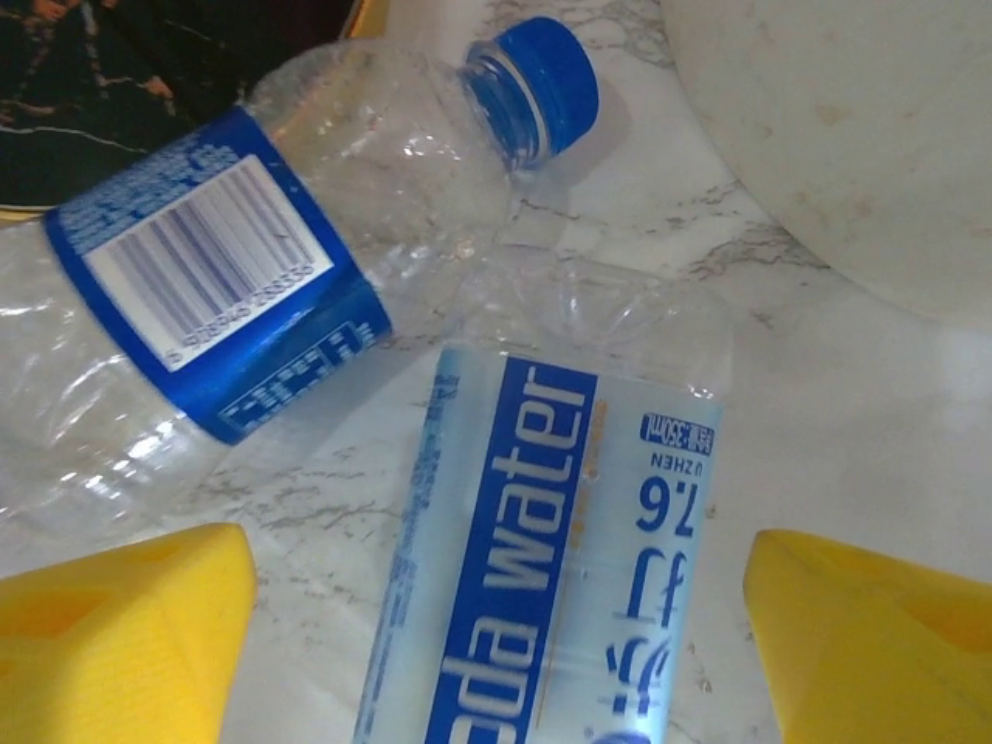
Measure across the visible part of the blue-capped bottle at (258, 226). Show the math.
True span ≈ 5.0 cm
Edge pixels: (201, 130), (339, 363)
Span in pixels = √((339 - 201)² + (363 - 130)²) = 271 px
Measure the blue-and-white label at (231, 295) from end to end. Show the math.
True span ≈ 5.1 cm
Edge pixels: (137, 164), (301, 392)
Span in pixels = √((301 - 137)² + (392 - 164)²) = 281 px
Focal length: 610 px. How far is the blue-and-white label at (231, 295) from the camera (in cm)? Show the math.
Depth = focal length × true span / span in pixels = 610 × 5.1 / 281 = 11.1 cm
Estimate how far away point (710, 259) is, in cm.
16.8
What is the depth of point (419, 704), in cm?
9.7
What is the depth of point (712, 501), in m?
0.161
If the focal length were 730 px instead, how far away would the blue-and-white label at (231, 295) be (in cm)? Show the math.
Depth = focal length × true span / span in pixels = 730 × 5.1 / 281 = 13.2 cm
